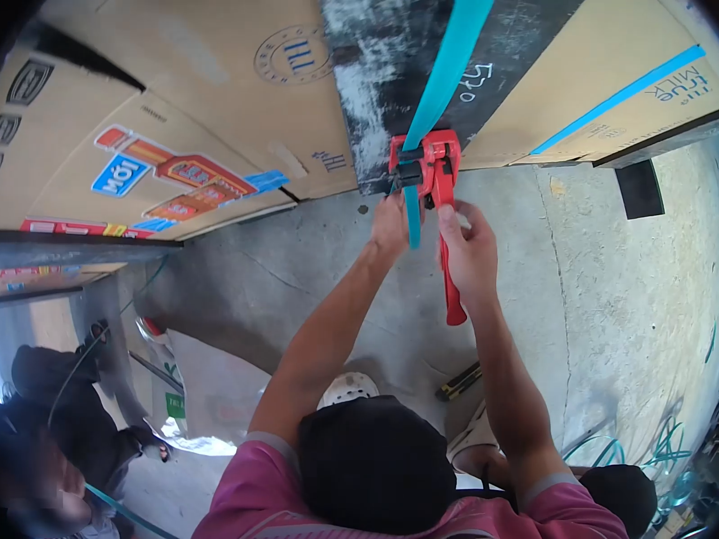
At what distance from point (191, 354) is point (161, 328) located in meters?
0.173

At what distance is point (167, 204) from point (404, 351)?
0.509m

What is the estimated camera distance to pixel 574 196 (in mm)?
527

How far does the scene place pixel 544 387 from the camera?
0.537 meters

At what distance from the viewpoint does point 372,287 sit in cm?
39.7

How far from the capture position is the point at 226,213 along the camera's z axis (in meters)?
0.483

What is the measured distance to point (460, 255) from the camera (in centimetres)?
30.3

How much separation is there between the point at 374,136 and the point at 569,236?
572 mm

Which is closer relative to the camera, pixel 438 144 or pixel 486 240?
pixel 438 144

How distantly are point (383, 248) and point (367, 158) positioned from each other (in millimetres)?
144

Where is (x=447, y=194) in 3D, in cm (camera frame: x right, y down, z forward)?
(9.9, -8.5, 29.3)

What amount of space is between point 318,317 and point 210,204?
242 mm

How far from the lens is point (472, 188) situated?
54.1 cm

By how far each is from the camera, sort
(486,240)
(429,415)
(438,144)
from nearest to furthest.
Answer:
(438,144) < (486,240) < (429,415)

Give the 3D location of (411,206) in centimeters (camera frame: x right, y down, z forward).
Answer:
(6.6, -8.0, 34.0)

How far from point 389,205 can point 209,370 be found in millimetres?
489

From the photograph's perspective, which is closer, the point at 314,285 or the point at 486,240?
the point at 486,240

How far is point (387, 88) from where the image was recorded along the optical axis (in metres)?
0.173

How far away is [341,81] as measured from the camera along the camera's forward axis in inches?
6.12

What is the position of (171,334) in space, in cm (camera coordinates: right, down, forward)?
(-45.1, 15.3, 53.5)

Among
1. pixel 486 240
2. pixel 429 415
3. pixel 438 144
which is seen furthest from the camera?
pixel 429 415

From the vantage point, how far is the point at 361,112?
20.4 cm
